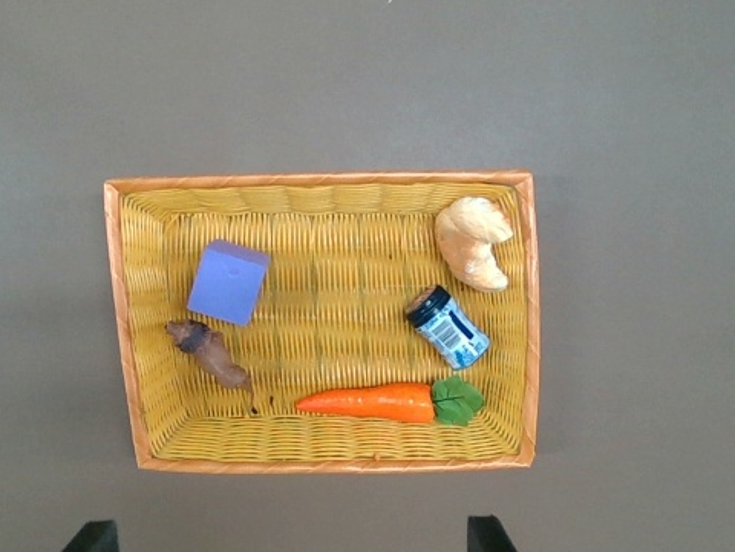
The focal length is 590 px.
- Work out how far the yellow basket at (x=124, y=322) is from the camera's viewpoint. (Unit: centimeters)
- about 54.2 centimetres
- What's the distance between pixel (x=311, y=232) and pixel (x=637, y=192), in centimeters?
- about 32.9 centimetres
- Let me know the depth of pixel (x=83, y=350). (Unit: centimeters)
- about 60.7 centimetres
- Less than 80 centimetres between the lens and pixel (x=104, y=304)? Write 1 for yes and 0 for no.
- 1
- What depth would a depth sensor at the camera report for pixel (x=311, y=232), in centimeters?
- about 59.8 centimetres
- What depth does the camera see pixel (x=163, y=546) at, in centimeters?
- about 63.2 centimetres
